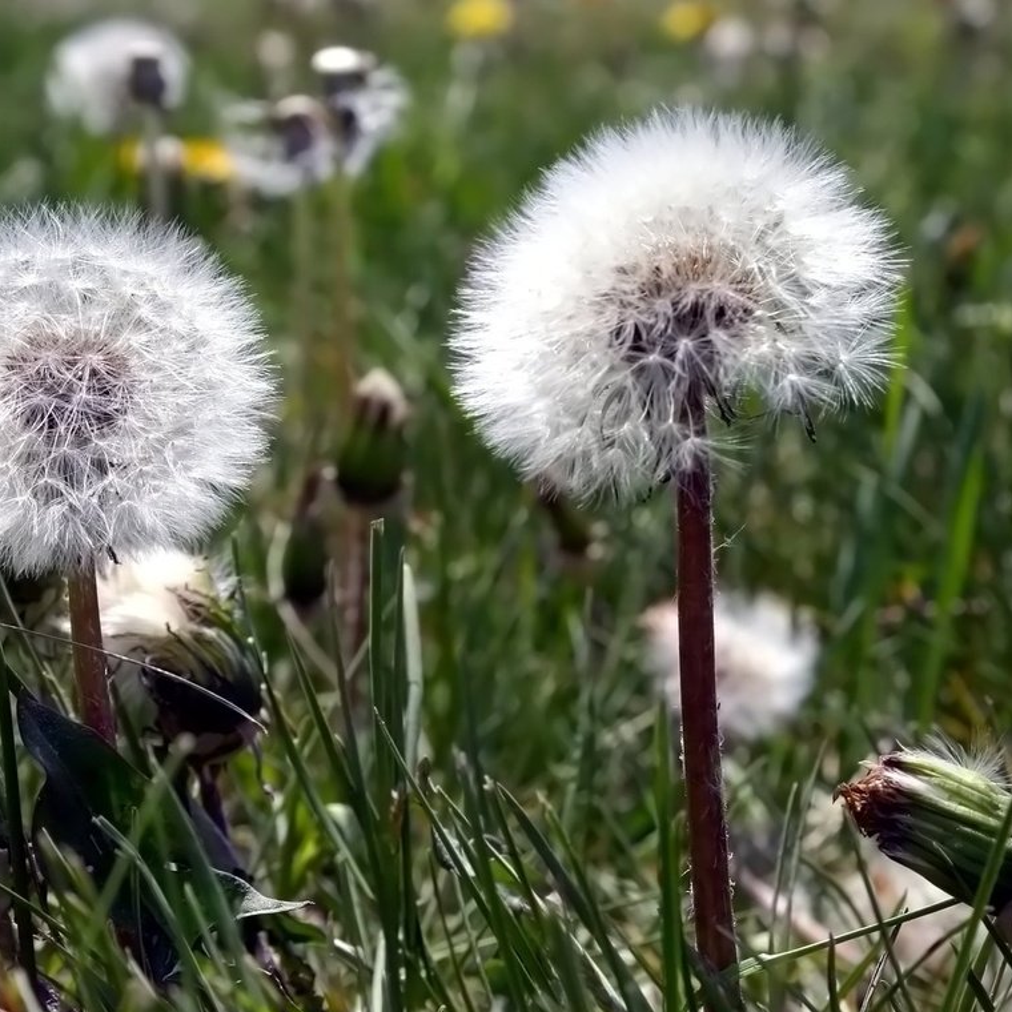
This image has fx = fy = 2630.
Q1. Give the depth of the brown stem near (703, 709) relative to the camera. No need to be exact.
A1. 24 cm

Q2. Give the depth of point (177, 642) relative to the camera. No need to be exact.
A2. 28 cm

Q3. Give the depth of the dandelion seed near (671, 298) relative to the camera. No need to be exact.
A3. 25 cm

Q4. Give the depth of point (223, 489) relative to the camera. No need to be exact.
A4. 27 cm

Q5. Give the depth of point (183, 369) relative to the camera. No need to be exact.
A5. 27 cm

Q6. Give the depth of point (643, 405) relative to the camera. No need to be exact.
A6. 25 cm

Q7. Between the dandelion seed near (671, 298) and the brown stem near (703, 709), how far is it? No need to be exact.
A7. 4 cm

